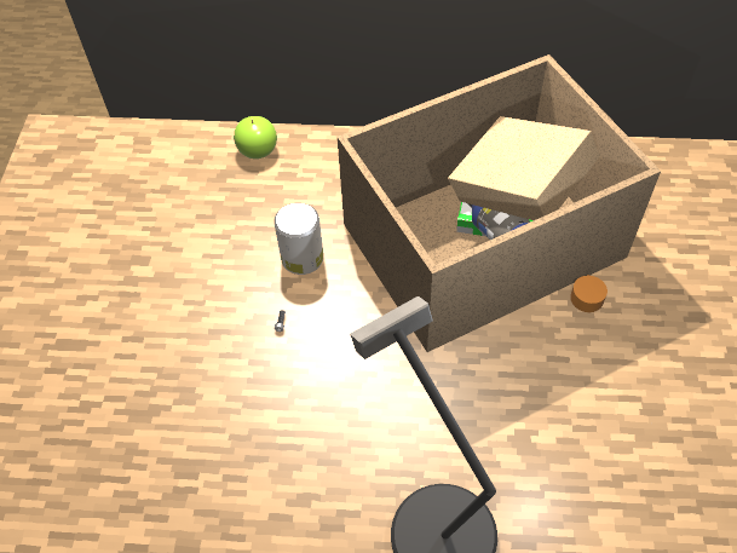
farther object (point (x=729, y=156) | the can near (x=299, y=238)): Point (x=729, y=156).
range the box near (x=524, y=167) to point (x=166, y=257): 0.6 m.
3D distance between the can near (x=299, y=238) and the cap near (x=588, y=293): 0.5 m.
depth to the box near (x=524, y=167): 1.3 m.
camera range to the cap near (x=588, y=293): 1.4 m.
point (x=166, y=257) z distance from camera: 1.5 m.
